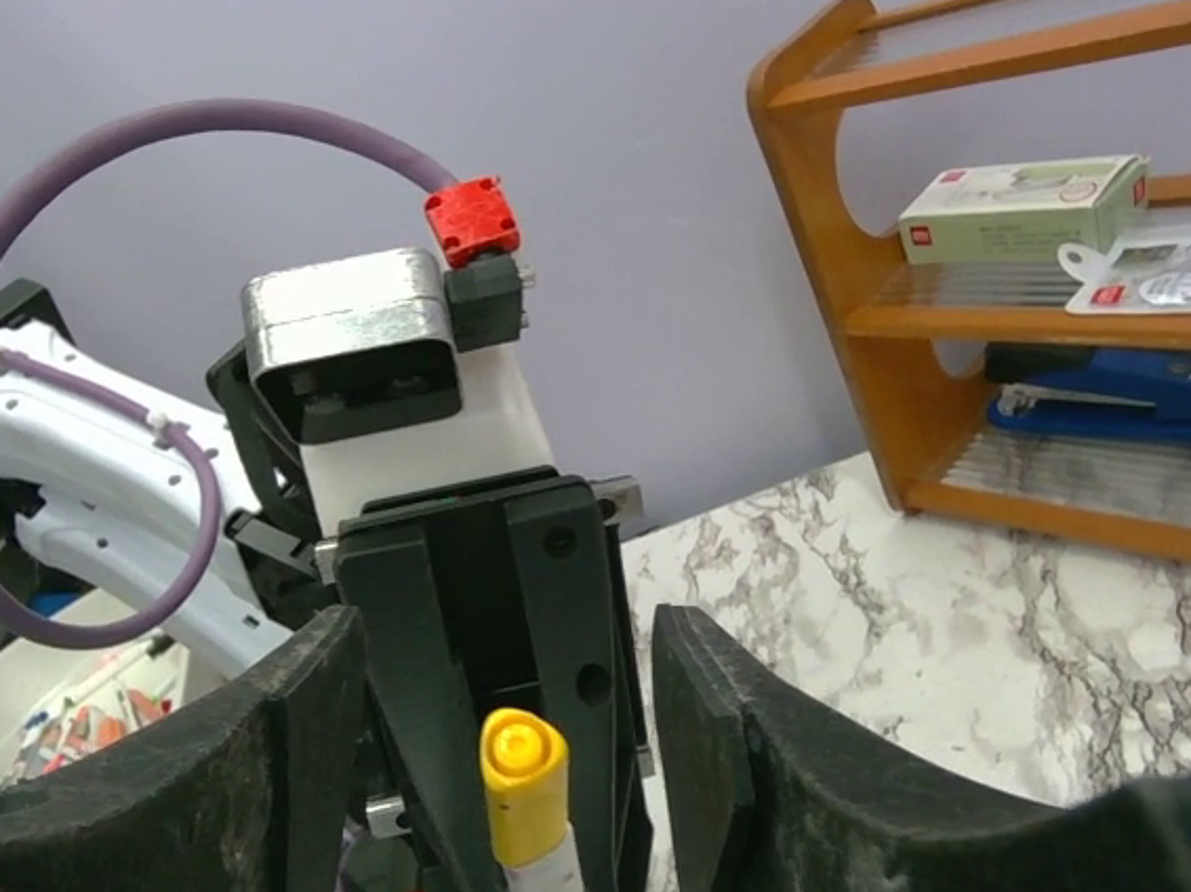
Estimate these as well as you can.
Question: Would pushing the yellow cap at column 525, row 754 to the left, as seen from the camera, move it toward the blue stapler?
[A] yes [B] no
Answer: B

Question: Subtracting the camera distance of the yellow cap at column 525, row 754 from that of the blue stapler, is the result negative or positive?
[A] negative [B] positive
Answer: B

Question: A list of the two items meant to run from left to right was accidentally written right to left. Which item heads that mistaken list, the yellow cap at column 525, row 754 or the blue stapler?
[A] the blue stapler [B] the yellow cap
Answer: A

